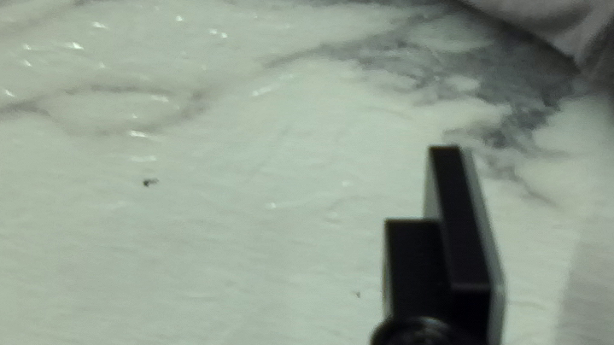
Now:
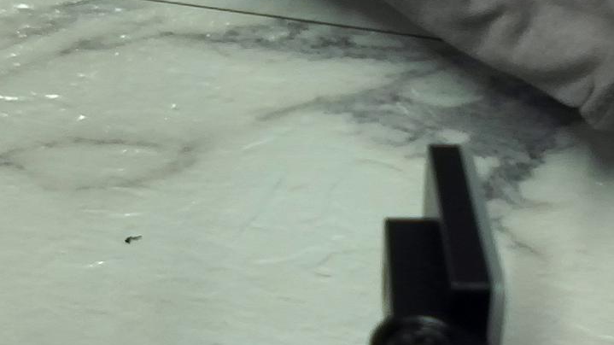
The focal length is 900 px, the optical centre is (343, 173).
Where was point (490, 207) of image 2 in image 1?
[501, 161]
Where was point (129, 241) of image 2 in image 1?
[147, 183]
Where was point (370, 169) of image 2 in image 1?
[377, 116]
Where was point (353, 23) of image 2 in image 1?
out of view
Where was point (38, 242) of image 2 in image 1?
[66, 183]
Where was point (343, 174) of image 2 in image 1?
[350, 121]
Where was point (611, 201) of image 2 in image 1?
out of view
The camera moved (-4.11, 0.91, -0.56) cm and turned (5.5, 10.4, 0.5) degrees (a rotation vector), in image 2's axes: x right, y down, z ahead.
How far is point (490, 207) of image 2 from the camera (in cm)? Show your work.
Match in image 1: (501, 161)
Lens distortion: small
With the camera's turn undone = (501, 161) rotated by (-5.5, -10.4, -0.5) degrees = (336, 247)
Parallax in x = 336 − 490 = -154 px
Pixels from centre = 336 − 343 = -7 px
Depth = (focal length × move right − pixels from centre × move ahead) ÷ parallax = (900 × (-4.11) − (-7) × (-0.56)) ÷ (-154) = (-3699 − 3.92) ÷ (-154) = -3702.92 ÷ (-154) = 24.0 cm
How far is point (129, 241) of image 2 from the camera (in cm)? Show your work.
Match in image 1: (147, 183)
Lens distortion: small
With the camera's turn undone = (147, 183) rotated by (-5.5, -10.4, -0.5) degrees = (-35, 276)
Parallax in x = -35 − 129 = -164 px
Pixels from centre = -35 − 343 = -378 px
Depth = (focal length × move right − pixels from centre × move ahead) ÷ parallax = (900 × (-4.11) − (-378) × (-0.56)) ÷ (-164) = (-3699 − 211.68) ÷ (-164) = -3910.68 ÷ (-164) = 23.8 cm
